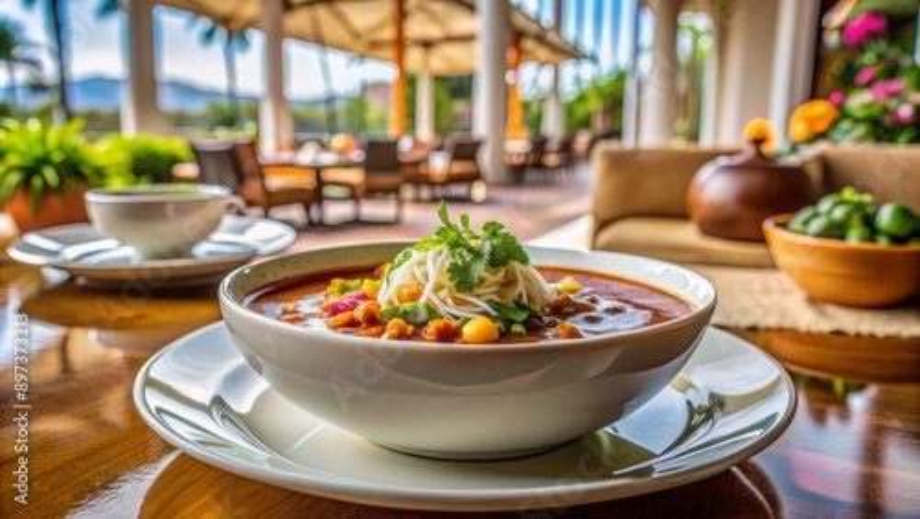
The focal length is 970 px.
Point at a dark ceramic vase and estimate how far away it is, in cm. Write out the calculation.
Pixel: (746, 194)
Edge pixels: (687, 207), (812, 181)
Size in pixels = √((812 − 687)² + (207 − 181)²) = 128 px
Physical size ≈ 15.1 cm
Distance from the camera = focal length × physical size / size in pixels = 970 × 15.1 / 128 = 114.4 cm
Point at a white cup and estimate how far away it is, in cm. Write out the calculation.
Pixel: (161, 216)
Edge pixels: (91, 219), (245, 205)
Size in pixels = √((245 − 91)² + (219 − 205)²) = 155 px
Physical size ≈ 10.9 cm
Distance from the camera = focal length × physical size / size in pixels = 970 × 10.9 / 155 = 68.2 cm
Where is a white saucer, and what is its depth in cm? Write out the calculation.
Pixel: (367, 472)
Edge pixels: (140, 411), (781, 433)
Size in pixels = √((781 − 140)² + (433 − 411)²) = 641 px
Physical size ≈ 26.6 cm
Distance from the camera = focal length × physical size / size in pixels = 970 × 26.6 / 641 = 40.3 cm
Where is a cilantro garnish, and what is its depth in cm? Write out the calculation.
Pixel: (468, 249)
Edge pixels: (396, 256), (523, 249)
Size in pixels = √((523 − 396)² + (256 − 249)²) = 127 px
Physical size ≈ 5.7 cm
Distance from the camera = focal length × physical size / size in pixels = 970 × 5.7 / 127 = 43.5 cm
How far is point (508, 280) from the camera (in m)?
0.427
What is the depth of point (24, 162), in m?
0.870
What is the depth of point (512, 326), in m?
0.402
